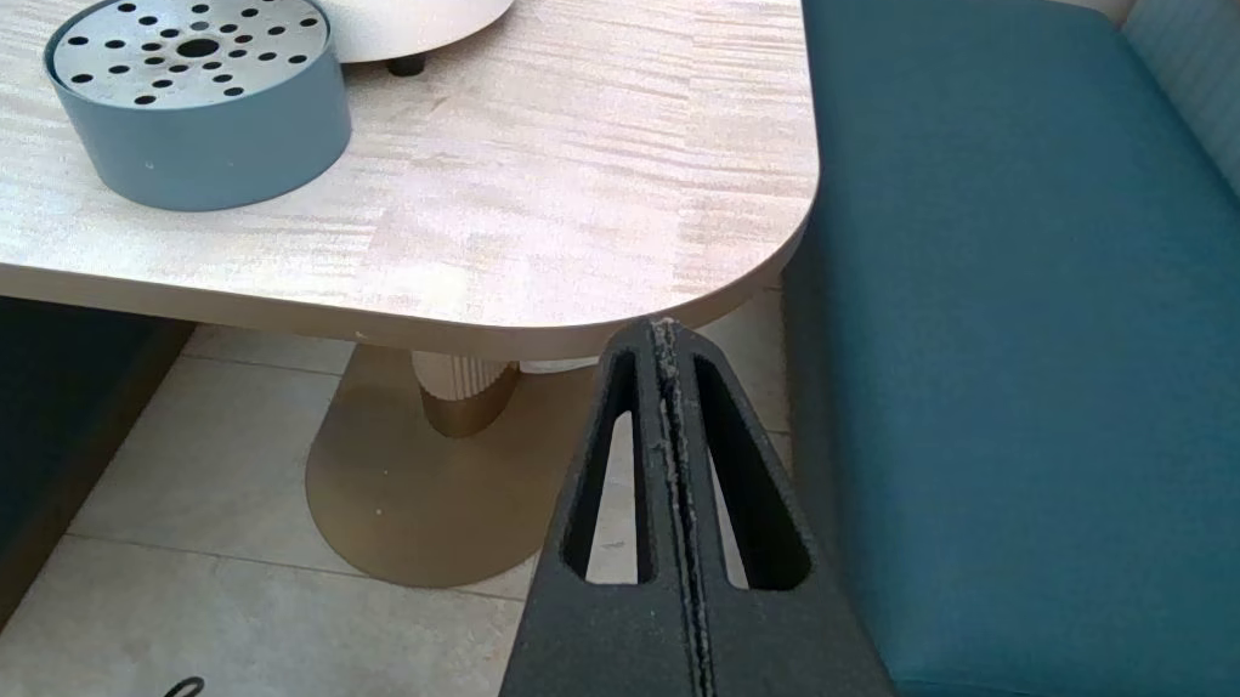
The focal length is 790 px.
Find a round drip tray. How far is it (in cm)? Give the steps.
Location: (191, 66)
Endpoints: (73, 124), (337, 63)
Size in pixels = sqrt((337 - 73)^2 + (124 - 63)^2) = 271 px
Real size ≈ 11.0 cm
Distance = focal length * real size / size in pixels = 790 * 11.0 / 271 = 32.1 cm
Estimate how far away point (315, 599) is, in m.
0.936
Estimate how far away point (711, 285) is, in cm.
31.2
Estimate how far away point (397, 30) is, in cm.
40.4
